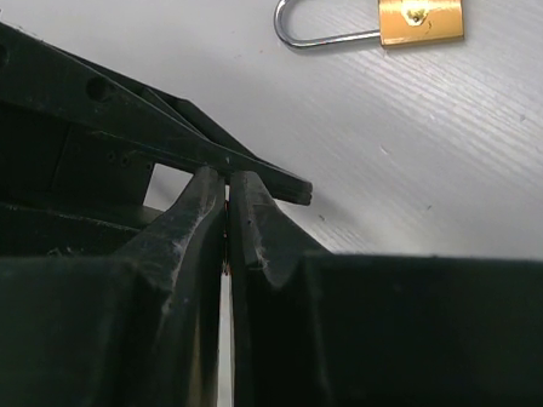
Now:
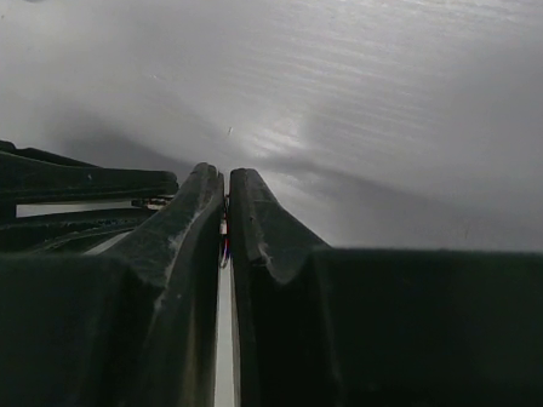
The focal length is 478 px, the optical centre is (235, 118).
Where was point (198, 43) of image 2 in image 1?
[429, 139]
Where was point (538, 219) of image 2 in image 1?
out of view
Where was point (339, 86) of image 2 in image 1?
[531, 212]
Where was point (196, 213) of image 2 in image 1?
on the gripper
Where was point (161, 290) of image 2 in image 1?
on the gripper
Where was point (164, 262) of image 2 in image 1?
on the gripper
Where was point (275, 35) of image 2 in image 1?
[494, 159]
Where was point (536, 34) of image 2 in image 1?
out of view
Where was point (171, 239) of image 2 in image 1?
on the gripper
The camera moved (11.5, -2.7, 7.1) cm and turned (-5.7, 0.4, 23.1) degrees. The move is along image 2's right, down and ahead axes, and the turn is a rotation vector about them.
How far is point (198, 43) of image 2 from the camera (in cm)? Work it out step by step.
Match in image 1: (429, 139)
Lens distortion: small
With the camera's turn undone = (429, 139) rotated by (5.7, -0.4, -23.1) degrees = (410, 15)
Disparity in x = 410 - 198 = 212 px
Pixels from centre = 410 - 235 = 175 px
Depth = (focal length * move right - pixels from centre * move ahead) / disparity = (478 * 11.5 - 175 * 7.1) / 212 = (5497 - 1242.5) / 212 = 4254.5 / 212 = 20.1 cm
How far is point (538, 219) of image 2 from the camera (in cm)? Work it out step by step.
Match in image 1: out of view, so can't triangulate
Depth by eye: about 15.0 cm
